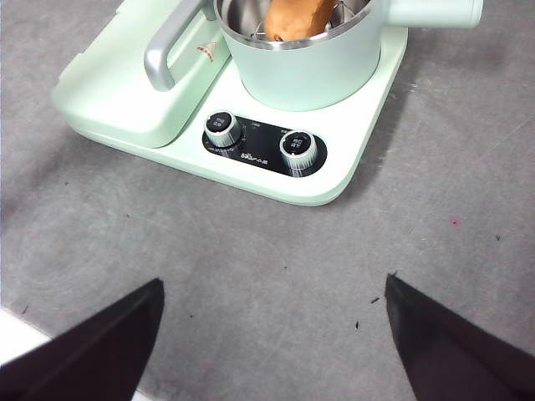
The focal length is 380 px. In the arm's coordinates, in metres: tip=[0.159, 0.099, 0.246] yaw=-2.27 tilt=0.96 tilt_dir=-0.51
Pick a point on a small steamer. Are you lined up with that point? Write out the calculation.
Small steamer: pixel (305, 58)
Spot straight below the gripper: (346, 379)
Error right in the image ≈ 0.001 m
Error up in the image ≈ 0.235 m
Image right, in the arm's axes = (cos(yaw), sin(yaw)) = (cos(-2.27), sin(-2.27)) = (-0.644, -0.765)
Image up, in the arm's axes = (-sin(yaw), cos(yaw)) = (0.765, -0.644)
Move = error right * image right + error up * image up = 0.001 * (-0.644, -0.765) + 0.235 * (0.765, -0.644) = (0.179, -0.152) m
New position = tip + move = (0.159, 0.099) + (0.179, -0.152) = (0.338, -0.053) m
Distance to move = sqrt(0.179^2 + (-0.152)^2) = 0.235 m
Lined up (within 0.02 m)? 0.235 >= 0.02, so no
